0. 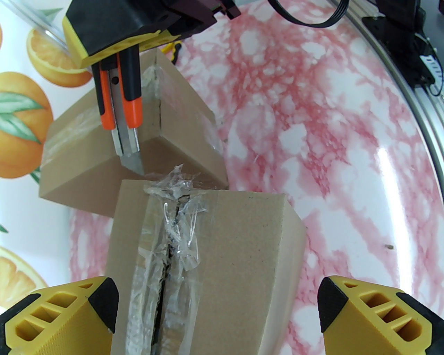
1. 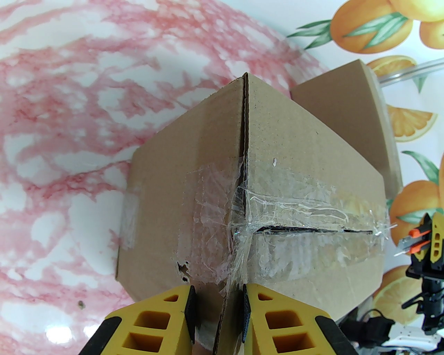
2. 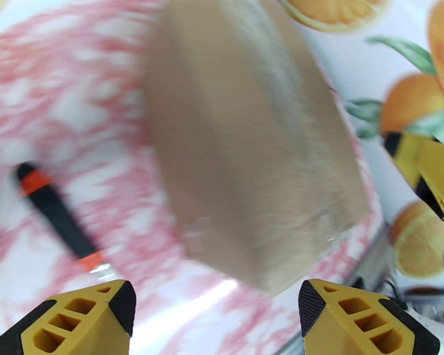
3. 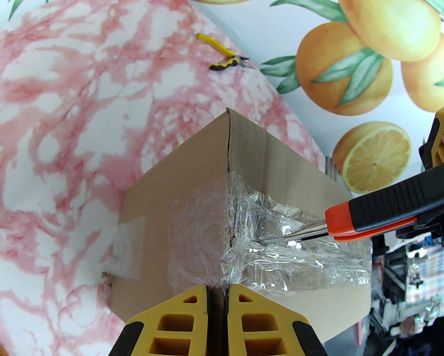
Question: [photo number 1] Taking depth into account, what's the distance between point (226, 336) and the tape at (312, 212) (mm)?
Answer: 75

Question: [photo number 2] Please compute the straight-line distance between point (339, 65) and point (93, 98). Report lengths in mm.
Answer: 550

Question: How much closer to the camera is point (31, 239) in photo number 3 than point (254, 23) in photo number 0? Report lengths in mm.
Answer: 266

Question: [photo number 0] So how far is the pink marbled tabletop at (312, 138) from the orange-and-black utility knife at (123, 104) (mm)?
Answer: 251

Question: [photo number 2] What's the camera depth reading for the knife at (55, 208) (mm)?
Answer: 197

